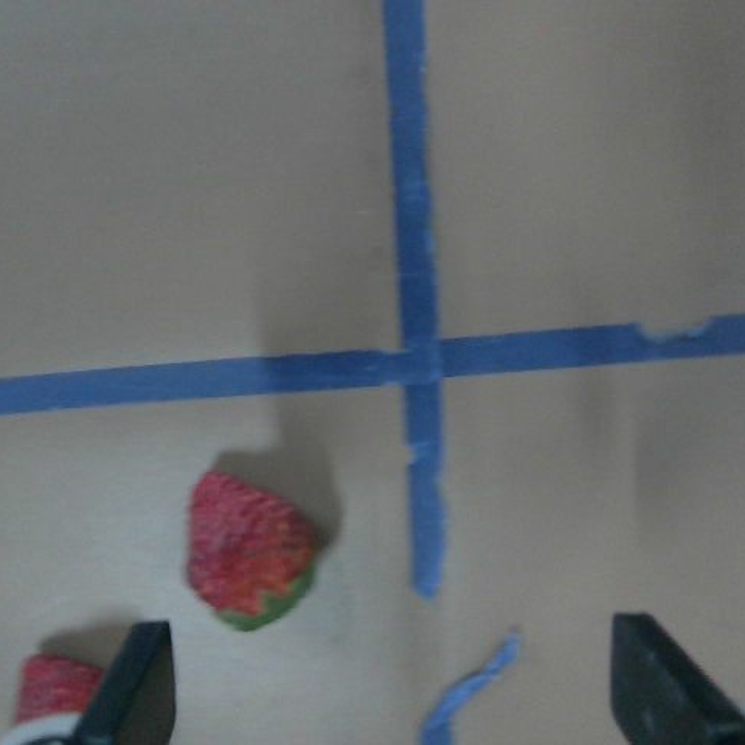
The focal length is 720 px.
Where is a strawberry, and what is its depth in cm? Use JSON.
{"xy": [253, 544], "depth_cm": 18.0}
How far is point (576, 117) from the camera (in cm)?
17.2
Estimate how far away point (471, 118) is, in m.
0.174
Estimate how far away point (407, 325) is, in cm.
18.3
